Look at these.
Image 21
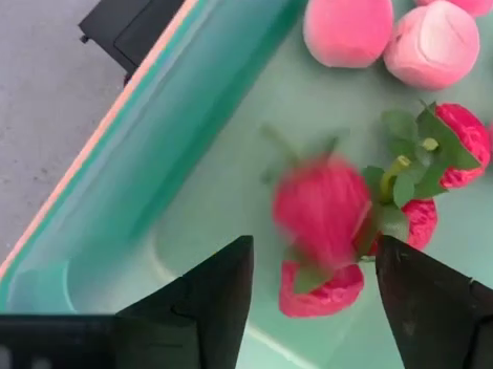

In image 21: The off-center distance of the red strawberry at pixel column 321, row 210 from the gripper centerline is 0.1 centimeters right.
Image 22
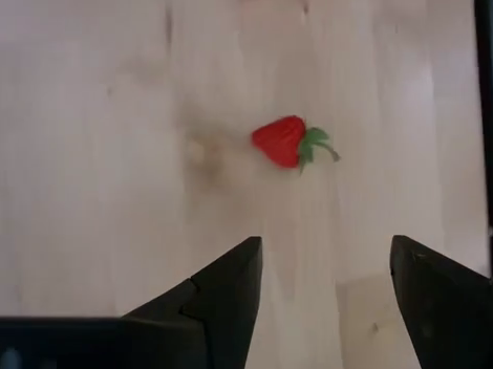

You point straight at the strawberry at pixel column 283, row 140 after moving 1.2 centimeters left and 1.5 centimeters up.
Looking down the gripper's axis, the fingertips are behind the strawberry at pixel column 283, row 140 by 10.5 centimeters.
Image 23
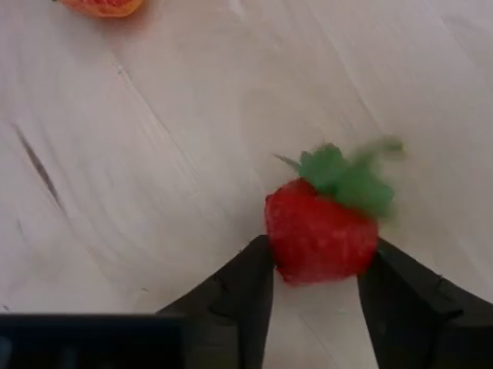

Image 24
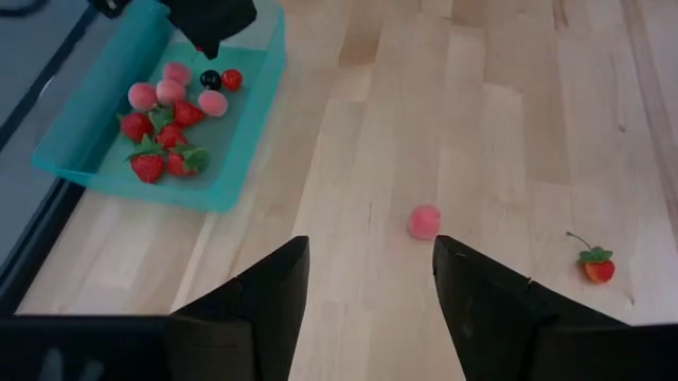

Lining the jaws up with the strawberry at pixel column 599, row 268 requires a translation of 22.7 centimeters right and 11.6 centimeters down.
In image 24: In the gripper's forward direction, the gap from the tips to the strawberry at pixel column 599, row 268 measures 17.6 centimeters.
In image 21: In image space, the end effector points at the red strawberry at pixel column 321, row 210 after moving up.
